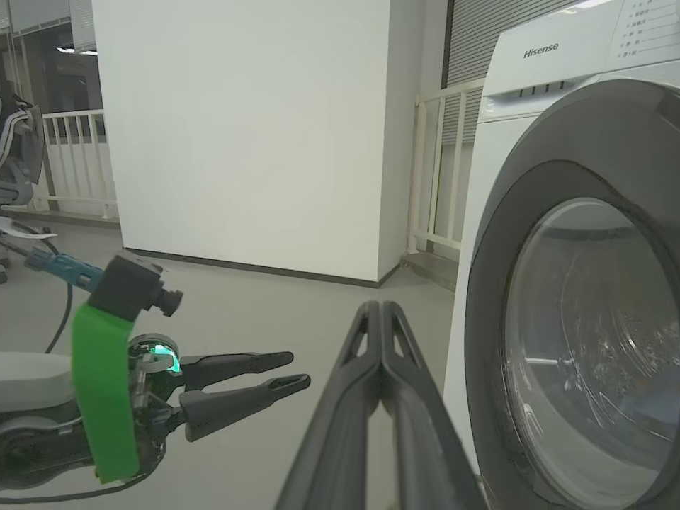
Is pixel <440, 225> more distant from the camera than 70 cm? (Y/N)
Y
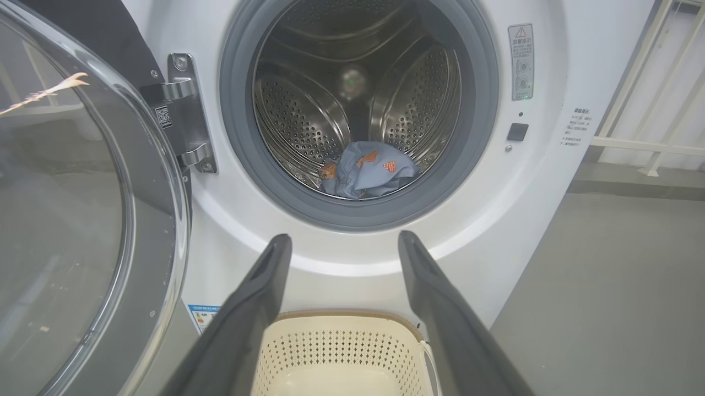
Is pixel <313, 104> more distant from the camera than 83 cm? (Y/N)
N
